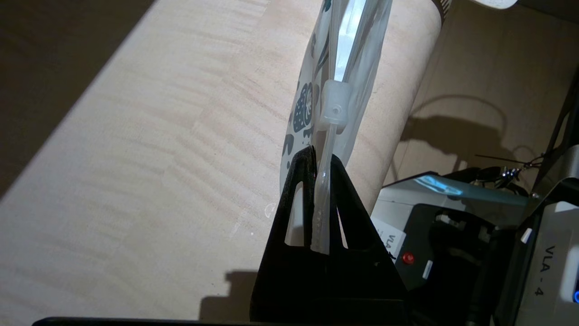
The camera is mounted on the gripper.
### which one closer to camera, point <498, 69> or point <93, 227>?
Point <93, 227> sits closer.

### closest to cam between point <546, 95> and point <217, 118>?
Should be point <217, 118>.

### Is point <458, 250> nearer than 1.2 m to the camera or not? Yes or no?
yes

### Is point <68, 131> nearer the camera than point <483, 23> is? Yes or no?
yes

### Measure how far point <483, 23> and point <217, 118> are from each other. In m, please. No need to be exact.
I'd say 1.36 m.

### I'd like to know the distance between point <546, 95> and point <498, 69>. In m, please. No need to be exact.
Close to 0.20 m.

